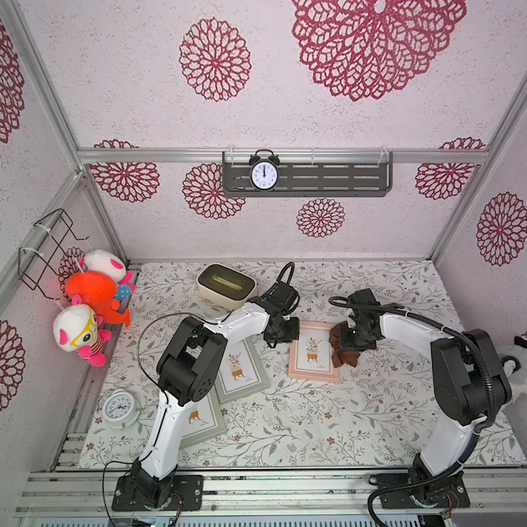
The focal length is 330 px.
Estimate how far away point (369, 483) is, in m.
0.767
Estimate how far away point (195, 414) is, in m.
0.864
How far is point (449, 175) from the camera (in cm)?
101.9
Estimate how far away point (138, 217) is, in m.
1.124
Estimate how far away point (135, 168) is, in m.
0.990
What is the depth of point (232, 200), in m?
1.085
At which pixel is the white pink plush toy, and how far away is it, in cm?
(104, 262), 95.8 cm
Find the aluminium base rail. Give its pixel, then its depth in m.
(517, 492), 0.771 m
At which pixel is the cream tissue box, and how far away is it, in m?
(218, 286), 1.079 m
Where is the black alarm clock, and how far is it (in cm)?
(264, 164), 90.7 cm
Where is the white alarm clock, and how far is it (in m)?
(121, 408), 0.848 m
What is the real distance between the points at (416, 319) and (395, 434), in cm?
37.2
